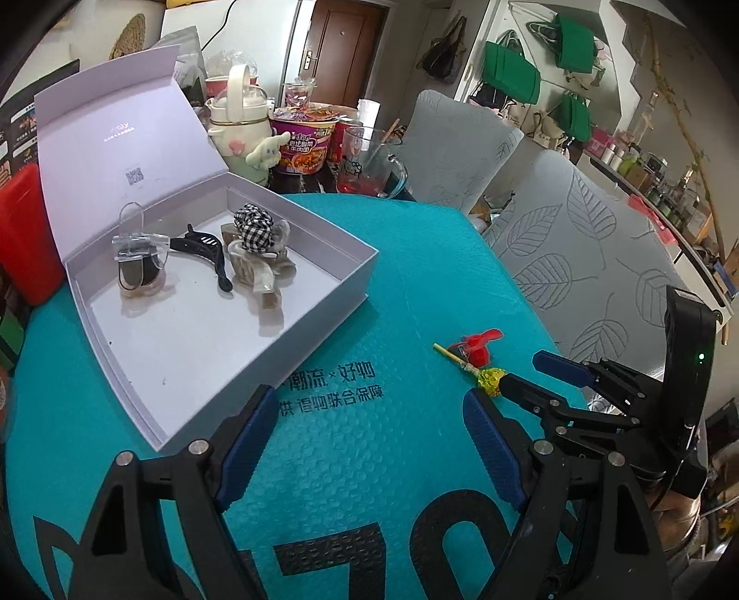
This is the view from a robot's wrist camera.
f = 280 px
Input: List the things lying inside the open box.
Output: A clear item with a dark part, a black clip, and a clip with a checkered bow
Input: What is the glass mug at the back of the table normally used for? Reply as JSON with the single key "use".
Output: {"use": "holding drinks"}
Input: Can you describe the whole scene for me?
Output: A table with a teal cover holds an open pale box with a few small items in it, and two lollipops lie nearby. Cups and food containers are crowded at the back of the table, with grey leaf-patterned chair covers beside it. Black gripper jaws with blue pads reach in from the bottom, and another black gripper is on the right.
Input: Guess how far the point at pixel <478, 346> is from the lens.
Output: 236 millimetres.
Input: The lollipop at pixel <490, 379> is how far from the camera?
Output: 223 millimetres.
